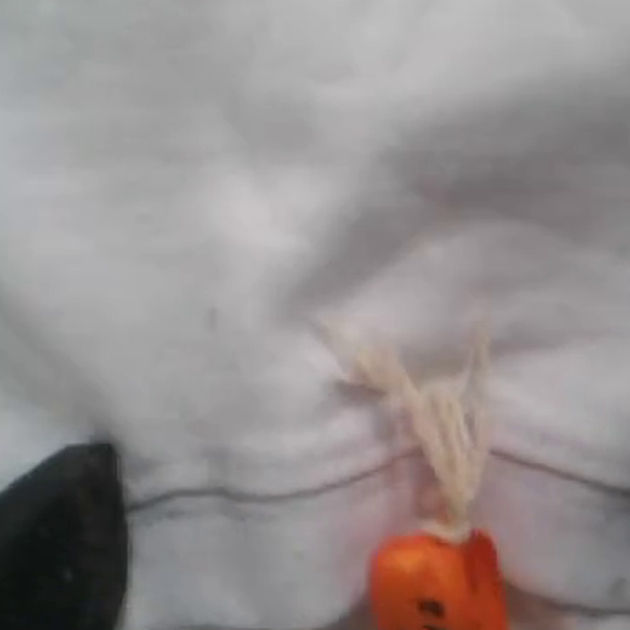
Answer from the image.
[request] How much lateral travel brings the tool tip in line with the small orange tag at (x=435, y=590)? Tell me briefly.
[reply] 0.2 centimeters right, more or less.
